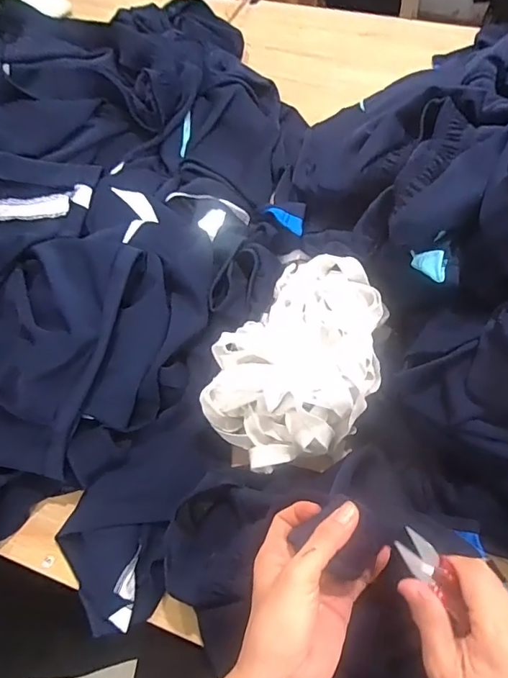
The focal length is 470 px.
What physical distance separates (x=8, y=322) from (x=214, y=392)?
0.767 feet

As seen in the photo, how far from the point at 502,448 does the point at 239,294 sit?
314 millimetres

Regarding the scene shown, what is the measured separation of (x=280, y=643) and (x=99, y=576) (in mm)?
288

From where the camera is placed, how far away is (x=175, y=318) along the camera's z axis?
20.69 inches

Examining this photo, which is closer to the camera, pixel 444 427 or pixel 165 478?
pixel 444 427

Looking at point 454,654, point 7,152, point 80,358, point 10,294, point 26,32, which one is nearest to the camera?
point 454,654

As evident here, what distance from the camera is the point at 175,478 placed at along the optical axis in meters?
0.548

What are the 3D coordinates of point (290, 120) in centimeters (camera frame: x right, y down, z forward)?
(7.2, -38.3, 87.3)

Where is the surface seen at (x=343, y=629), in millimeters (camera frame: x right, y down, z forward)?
(61, 197, 296)

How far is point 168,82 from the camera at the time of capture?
710mm

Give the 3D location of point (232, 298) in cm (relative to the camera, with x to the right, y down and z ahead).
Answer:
(-2.1, -4.2, 53.3)

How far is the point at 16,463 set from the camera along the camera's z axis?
1.756 ft

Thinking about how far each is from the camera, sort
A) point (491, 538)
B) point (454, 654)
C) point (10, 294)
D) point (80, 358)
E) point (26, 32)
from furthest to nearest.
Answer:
point (26, 32), point (10, 294), point (80, 358), point (491, 538), point (454, 654)

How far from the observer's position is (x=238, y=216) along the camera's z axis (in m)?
0.664

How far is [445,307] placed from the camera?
0.460 meters

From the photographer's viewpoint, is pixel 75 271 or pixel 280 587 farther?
pixel 75 271

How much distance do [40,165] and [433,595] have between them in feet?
2.084

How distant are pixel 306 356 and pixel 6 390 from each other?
0.319 meters

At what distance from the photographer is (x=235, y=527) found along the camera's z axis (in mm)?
454

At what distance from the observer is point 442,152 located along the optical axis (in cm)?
45.4

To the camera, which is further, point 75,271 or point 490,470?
point 75,271

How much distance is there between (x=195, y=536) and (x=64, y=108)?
577 millimetres

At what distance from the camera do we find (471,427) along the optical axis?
40.9 cm
